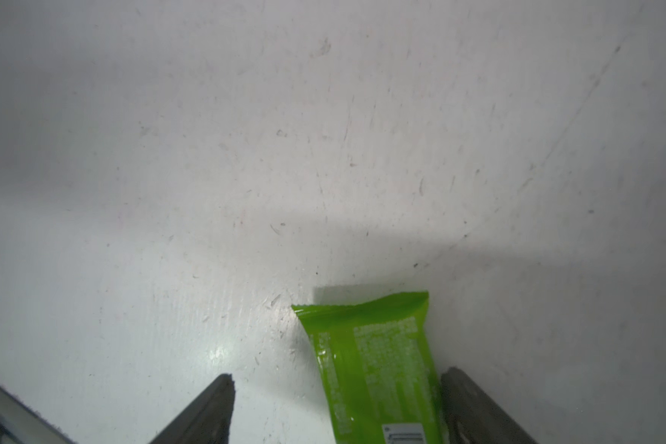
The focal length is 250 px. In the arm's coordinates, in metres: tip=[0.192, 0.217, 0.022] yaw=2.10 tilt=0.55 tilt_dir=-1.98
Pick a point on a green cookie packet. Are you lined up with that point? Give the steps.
Green cookie packet: at (368, 340)
Where the gripper would land: (330, 381)
Gap right in the image: about 0.014 m
Gap up in the image: about 0.016 m
Image right, in the arm's axes = (cos(yaw), sin(yaw)) = (cos(2.10), sin(2.10)) = (-0.505, 0.863)
Image up, in the arm's axes = (-sin(yaw), cos(yaw)) = (-0.863, -0.505)
Move = gap right * image right + gap up * image up = 0.014 * (-0.505, 0.863) + 0.016 * (-0.863, -0.505) = (-0.021, 0.004) m
Goal = tip + move = (0.192, 0.217) + (-0.021, 0.004) = (0.171, 0.221) m
Length of the move = sqrt((-0.021)^2 + 0.004^2) = 0.021 m
Lined up (within 0.02 m)? 0.021 >= 0.02, so no
